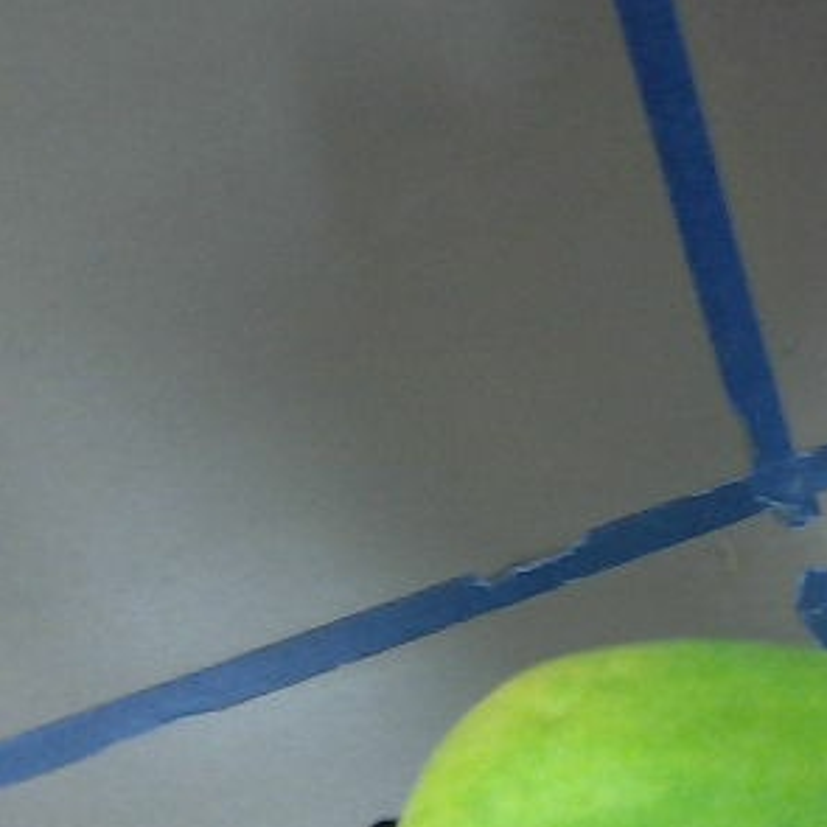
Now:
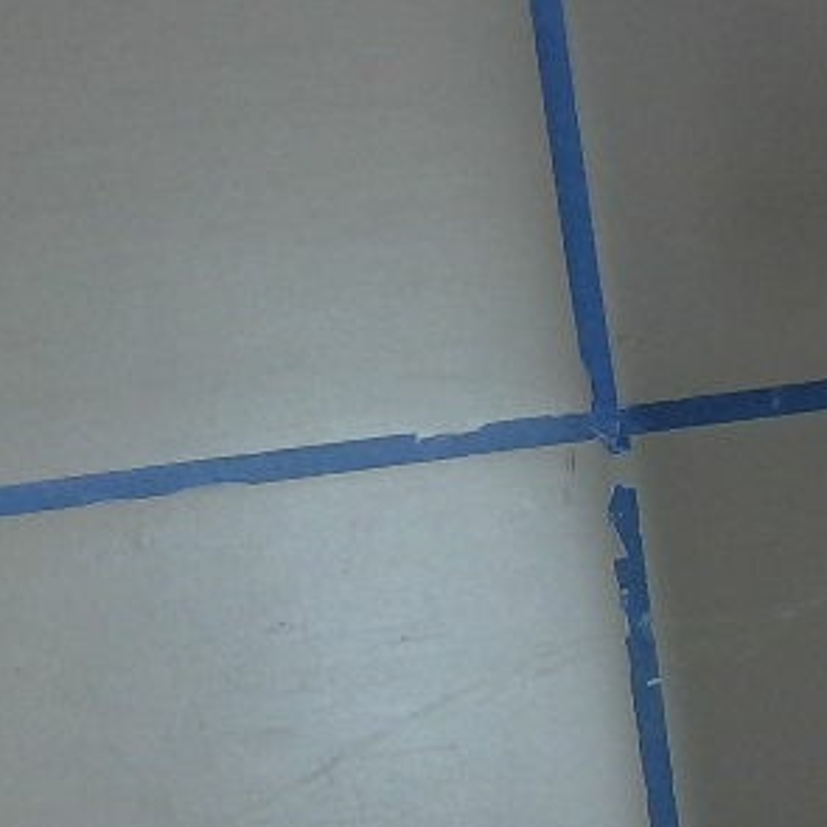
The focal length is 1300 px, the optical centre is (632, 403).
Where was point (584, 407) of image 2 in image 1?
[743, 471]
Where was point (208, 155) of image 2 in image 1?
out of view
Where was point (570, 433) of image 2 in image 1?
[721, 512]
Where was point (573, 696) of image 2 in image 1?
out of view
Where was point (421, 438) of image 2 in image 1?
[488, 577]
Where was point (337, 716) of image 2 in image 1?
out of view
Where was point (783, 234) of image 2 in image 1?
out of view
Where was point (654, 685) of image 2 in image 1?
out of view
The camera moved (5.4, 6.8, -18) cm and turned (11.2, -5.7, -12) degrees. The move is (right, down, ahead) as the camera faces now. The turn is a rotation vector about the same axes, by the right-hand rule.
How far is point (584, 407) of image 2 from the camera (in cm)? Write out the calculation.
Same point in image 1: (743, 471)
Lens distortion: small
Corrected for the turn = (743, 471) rotated by (-11.2, 5.7, 12) degrees = (835, 770)
Shift in y = 770 - 407 = 363 px
Pixels from centre = 770 - 403 = 367 px
Depth = (focal length * move down - pixels from centre * move ahead) / shift = (1300 * 6.8 - 367 * (-18)) / 363 = (8840 - (-6606)) / 363 = 15446 / 363 = 42.6 cm
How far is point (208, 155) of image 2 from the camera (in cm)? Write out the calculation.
Same point in image 1: out of view, so can't triangulate
Depth ≈ 40.9 cm
